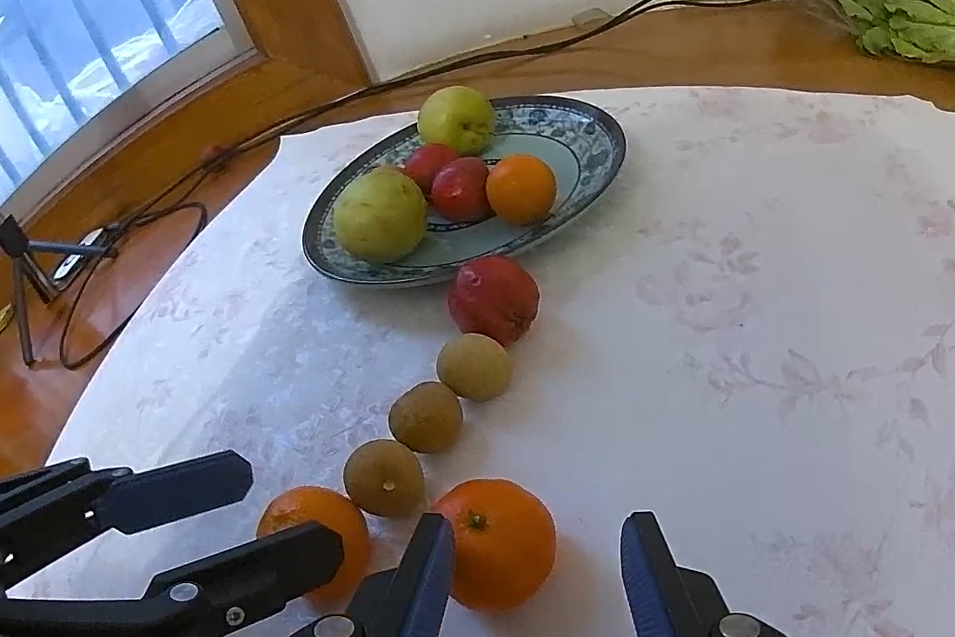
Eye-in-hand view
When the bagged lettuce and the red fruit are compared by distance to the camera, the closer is the red fruit.
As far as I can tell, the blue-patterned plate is 25.8 centimetres from the camera.
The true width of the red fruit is 3.4 centimetres.
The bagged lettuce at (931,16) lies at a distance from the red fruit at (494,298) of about 46.4 centimetres.
